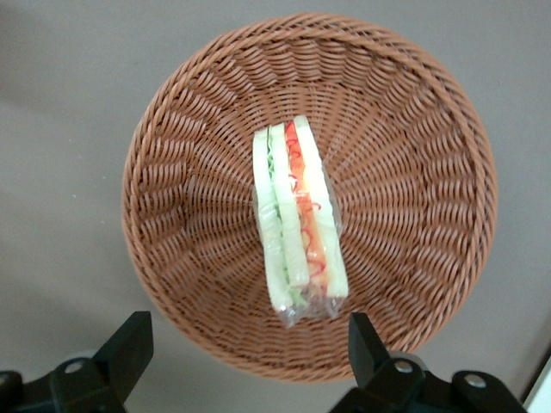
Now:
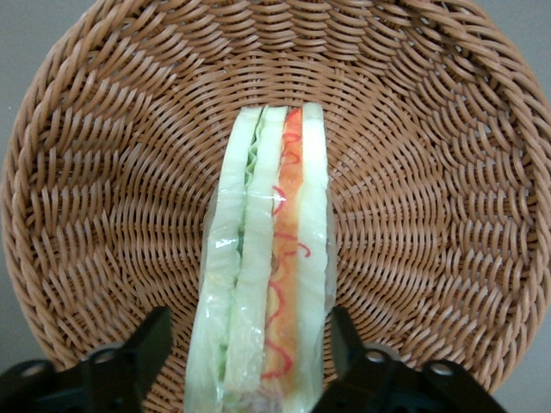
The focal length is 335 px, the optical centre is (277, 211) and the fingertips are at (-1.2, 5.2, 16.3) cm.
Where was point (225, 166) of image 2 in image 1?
[256, 171]
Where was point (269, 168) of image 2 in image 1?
[283, 164]
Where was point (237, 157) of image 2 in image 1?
[261, 164]
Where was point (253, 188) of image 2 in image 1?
[276, 179]
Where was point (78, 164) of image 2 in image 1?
[161, 199]
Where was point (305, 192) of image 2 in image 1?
[308, 172]
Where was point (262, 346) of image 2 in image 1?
[305, 261]
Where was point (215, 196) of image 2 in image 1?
[254, 192]
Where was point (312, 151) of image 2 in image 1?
[307, 146]
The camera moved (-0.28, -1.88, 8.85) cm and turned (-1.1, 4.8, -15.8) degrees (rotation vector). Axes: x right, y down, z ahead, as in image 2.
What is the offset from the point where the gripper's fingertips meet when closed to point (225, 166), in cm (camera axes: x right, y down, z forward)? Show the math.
In image 1: (256, 171)
Lens distortion: small, but the point shifts too little to triangulate reliably
Depth: about 16.0 cm
Right of the camera = (x - centre x) * depth / focal length = (225 - 277) * 16.0 / 335 = -2.5 cm
Down from the camera = (y - centre y) * depth / focal length = (166 - 211) * 16.0 / 335 = -2.1 cm
From the fingertips = (right, down, depth) - fingertips = (-2.5, -2.1, 16.0) - (-1.2, 5.2, 16.3) = (-1.3, -7.3, -0.3) cm
Between the fingers? no
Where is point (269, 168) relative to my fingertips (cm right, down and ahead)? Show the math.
In image 1: (283, 164)
Lens distortion: small, but the point shifts too little to triangulate reliably
Depth: about 15.6 cm
Right of the camera = (x - centre x) * depth / focal length = (269 - 277) * 15.6 / 335 = -0.4 cm
Down from the camera = (y - centre y) * depth / focal length = (168 - 211) * 15.6 / 335 = -2.0 cm
From the fingertips = (right, down, depth) - fingertips = (-0.4, -2.0, 15.6) - (-1.2, 5.2, 16.3) = (0.8, -7.2, -0.7) cm
Between the fingers? no
